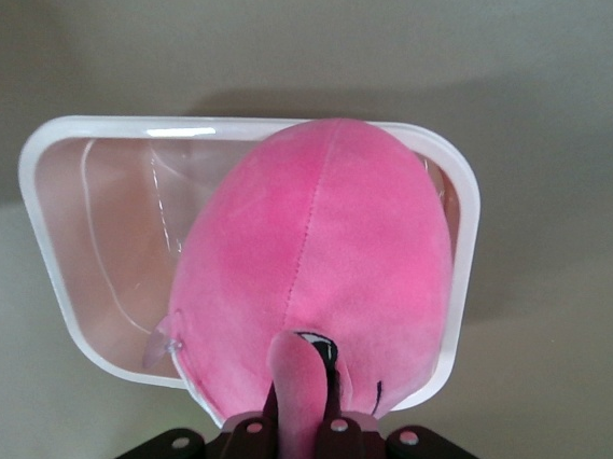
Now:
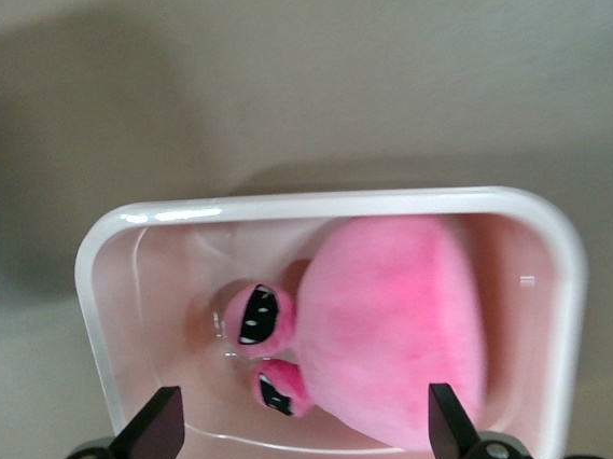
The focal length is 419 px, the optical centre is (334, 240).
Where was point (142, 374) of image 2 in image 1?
[92, 277]
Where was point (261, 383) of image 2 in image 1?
hidden
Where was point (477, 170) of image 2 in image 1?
[426, 109]
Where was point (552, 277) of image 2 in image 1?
[457, 214]
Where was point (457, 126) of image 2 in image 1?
[409, 61]
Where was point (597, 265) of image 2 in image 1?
[534, 212]
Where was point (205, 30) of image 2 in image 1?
out of view
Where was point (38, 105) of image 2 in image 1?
out of view
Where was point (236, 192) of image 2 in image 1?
[191, 113]
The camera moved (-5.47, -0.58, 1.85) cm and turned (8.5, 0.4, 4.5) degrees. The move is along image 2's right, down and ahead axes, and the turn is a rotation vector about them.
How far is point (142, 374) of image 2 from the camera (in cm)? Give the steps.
Same point in image 1: (92, 277)
Lens distortion: small
Without the rotation = (92, 277) rotated by (-8.5, -0.4, -4.5) degrees = (87, 361)
Disparity in x = 87 - 142 = -55 px
Pixels from centre = 87 - 334 = -247 px
Depth = (focal length * move right - pixels from centre * move ahead) / disparity = (419 * (-5.47) - (-247) * 1.85) / (-55) = (-2291.93 - (-456.95)) / (-55) = -1834.98 / (-55) = 33.4 cm
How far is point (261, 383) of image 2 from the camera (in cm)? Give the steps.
Same point in image 1: hidden, so can't triangulate
Depth by eye ≈ 33.9 cm
